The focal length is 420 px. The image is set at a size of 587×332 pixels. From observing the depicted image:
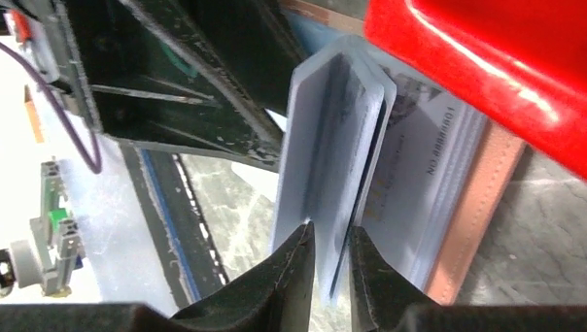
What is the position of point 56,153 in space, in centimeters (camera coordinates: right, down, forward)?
(-42.0, -2.0, 81.1)

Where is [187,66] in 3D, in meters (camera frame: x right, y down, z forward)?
(-0.038, -0.036, 0.162)

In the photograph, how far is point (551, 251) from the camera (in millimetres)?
124

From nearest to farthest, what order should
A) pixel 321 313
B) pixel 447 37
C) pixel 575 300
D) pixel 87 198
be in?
pixel 447 37, pixel 575 300, pixel 321 313, pixel 87 198

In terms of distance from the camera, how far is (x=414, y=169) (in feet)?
0.51

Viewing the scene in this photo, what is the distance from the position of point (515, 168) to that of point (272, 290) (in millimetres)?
92

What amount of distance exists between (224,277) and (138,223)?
182mm

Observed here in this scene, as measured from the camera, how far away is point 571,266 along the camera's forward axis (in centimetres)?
12.0

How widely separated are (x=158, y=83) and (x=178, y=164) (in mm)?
199

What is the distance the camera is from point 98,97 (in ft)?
0.57

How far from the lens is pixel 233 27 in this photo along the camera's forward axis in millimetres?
190

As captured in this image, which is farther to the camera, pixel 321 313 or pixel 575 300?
pixel 321 313

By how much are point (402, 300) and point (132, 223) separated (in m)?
0.46

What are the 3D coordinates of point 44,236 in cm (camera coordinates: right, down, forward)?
(-54.7, 15.8, 99.5)

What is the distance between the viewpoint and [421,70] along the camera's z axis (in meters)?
0.06

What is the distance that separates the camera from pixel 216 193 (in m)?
0.31

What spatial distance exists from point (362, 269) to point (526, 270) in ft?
0.23

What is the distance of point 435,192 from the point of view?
5.92 inches

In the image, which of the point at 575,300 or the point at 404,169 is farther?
the point at 404,169

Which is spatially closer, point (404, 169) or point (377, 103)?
point (377, 103)

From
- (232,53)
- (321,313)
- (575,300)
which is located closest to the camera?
(575,300)

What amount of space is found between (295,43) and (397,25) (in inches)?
4.83

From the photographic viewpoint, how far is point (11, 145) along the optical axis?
2.68 metres
